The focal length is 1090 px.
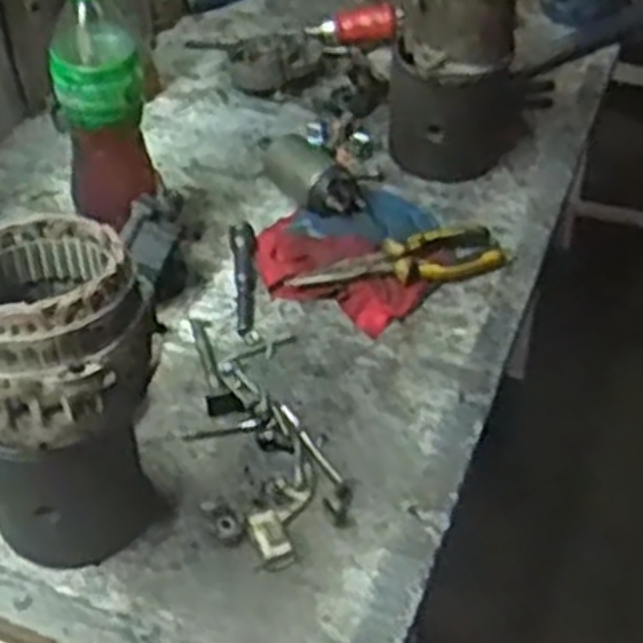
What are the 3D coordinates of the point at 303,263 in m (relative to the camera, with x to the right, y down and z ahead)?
(-0.017, -0.055, 1.024)

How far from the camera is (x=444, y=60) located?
1046mm

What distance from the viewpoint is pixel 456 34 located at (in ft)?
3.345

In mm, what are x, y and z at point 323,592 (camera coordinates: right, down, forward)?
(0, 193, 792)

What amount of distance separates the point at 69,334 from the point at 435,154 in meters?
0.585

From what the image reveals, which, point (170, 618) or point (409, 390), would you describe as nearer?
point (170, 618)

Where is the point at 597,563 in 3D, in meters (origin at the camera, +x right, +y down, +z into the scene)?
(0.497, 0.436, 2.036)

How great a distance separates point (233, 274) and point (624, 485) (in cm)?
127.0

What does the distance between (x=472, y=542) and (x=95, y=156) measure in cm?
137.8

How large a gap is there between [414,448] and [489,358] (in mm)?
129

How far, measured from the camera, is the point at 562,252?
2.437 m

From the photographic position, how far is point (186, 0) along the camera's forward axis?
54.00 inches

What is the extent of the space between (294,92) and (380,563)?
2.057 feet

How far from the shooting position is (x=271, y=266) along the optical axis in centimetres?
103.3

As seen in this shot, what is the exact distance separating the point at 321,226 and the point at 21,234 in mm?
395

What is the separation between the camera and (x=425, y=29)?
103.7 centimetres

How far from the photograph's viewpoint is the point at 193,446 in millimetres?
887

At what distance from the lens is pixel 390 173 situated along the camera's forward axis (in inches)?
45.36

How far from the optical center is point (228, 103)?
1239 mm
